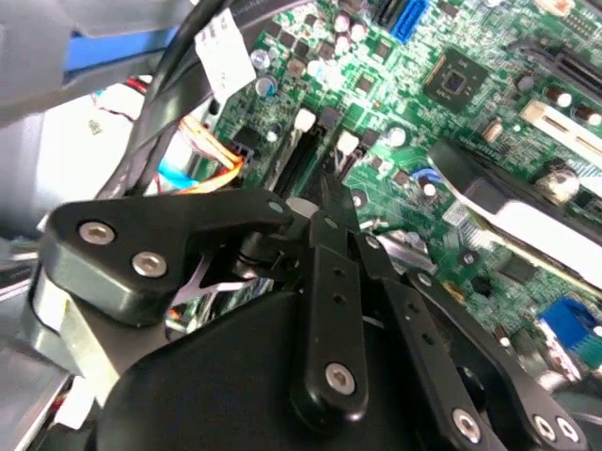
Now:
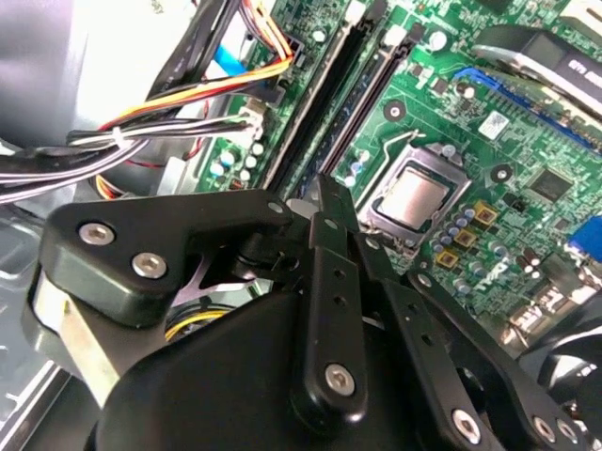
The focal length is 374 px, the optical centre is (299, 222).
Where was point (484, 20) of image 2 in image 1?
[443, 117]
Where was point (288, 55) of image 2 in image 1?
[237, 163]
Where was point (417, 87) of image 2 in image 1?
[377, 178]
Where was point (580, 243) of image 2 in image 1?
[550, 322]
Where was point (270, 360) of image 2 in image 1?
on the gripper
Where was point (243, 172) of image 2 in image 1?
hidden
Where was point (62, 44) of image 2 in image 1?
[17, 127]
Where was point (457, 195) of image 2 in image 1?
hidden
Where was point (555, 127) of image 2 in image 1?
hidden
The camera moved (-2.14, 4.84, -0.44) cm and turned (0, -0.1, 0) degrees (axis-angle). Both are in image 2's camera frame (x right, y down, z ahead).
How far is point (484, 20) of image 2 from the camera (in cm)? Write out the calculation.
In image 1: (443, 117)
Lens distortion: small
Without the rotation = (443, 117) rotated by (0, 0.1, 0) degrees = (444, 117)
Shift in y = 117 - 20 = 97 px
Pixels from centre = 117 - 222 = -105 px
Depth = (focal length * move down - pixels from centre * move ahead) / shift = (374 * 4.84 - (-105) * (-0.44)) / 97 = (1810.16 - 46.2) / 97 = 1763.96 / 97 = 18.2 cm
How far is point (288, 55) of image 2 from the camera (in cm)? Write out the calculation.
In image 1: (237, 163)
Lens distortion: small
Without the rotation = (237, 163) rotated by (0, 0.1, 0) degrees = (238, 163)
Shift in y = 163 - 55 = 108 px
Pixels from centre = 163 - 222 = -59 px
Depth = (focal length * move down - pixels from centre * move ahead) / shift = (374 * 4.84 - (-59) * (-0.44)) / 108 = (1810.16 - 25.96) / 108 = 1784.2 / 108 = 16.5 cm
